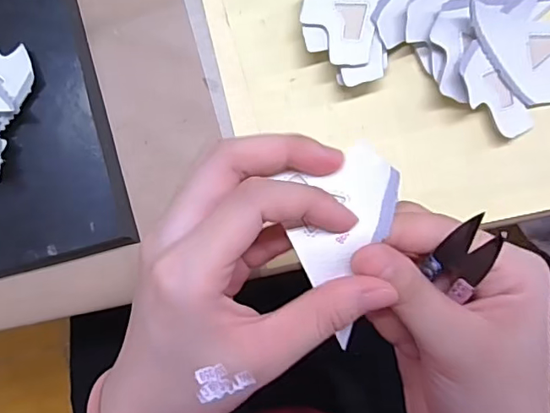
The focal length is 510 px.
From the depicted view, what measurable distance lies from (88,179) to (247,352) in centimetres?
15.7

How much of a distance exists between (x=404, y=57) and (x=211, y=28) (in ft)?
0.393

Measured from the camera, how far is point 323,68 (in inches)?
12.73

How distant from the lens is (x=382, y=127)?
32.4cm

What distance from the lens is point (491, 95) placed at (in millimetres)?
314

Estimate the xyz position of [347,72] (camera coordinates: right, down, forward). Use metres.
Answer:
(0.040, -0.080, 0.307)

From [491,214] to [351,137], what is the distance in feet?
0.306

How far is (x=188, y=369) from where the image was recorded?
0.201m

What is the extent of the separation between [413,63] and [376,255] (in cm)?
16.4

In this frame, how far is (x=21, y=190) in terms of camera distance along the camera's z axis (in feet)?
0.951

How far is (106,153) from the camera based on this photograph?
11.92 inches

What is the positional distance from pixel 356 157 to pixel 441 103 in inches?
5.22

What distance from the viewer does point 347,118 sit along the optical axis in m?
0.324

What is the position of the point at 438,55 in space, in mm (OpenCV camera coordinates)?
(92, -90, 314)

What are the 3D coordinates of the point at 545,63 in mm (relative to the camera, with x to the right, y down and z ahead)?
(155, -85, 325)

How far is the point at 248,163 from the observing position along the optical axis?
0.203m

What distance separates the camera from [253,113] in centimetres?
32.1
